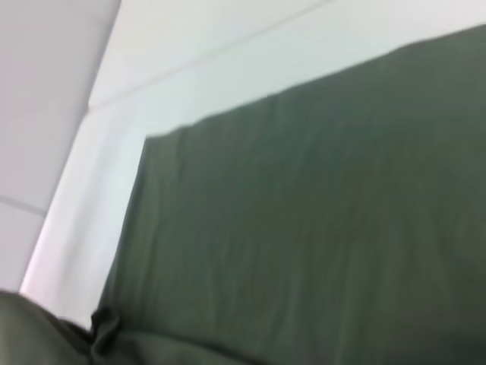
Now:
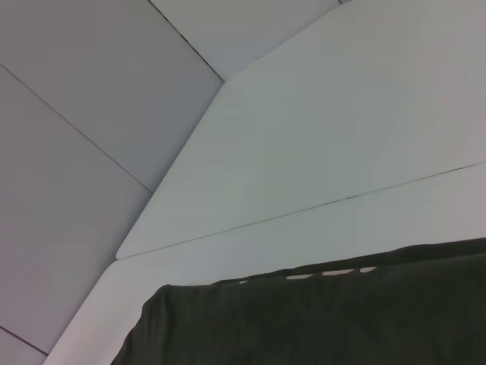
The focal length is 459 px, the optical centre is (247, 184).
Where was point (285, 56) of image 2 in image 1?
out of view
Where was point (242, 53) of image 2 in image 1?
out of view
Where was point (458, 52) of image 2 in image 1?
out of view
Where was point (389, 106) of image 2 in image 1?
out of view
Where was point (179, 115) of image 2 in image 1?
out of view
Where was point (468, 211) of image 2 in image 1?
[459, 0]
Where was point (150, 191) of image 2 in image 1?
[106, 33]
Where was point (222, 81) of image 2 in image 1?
out of view
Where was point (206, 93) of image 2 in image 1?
out of view
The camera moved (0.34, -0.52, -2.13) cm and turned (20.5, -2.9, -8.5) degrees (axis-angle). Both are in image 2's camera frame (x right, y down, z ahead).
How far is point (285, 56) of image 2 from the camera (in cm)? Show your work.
Match in image 1: out of view, so can't triangulate
Estimated depth ≈ 104.8 cm
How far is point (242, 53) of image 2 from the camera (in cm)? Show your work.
Match in image 1: out of view, so can't triangulate
Estimated depth ≈ 120.3 cm
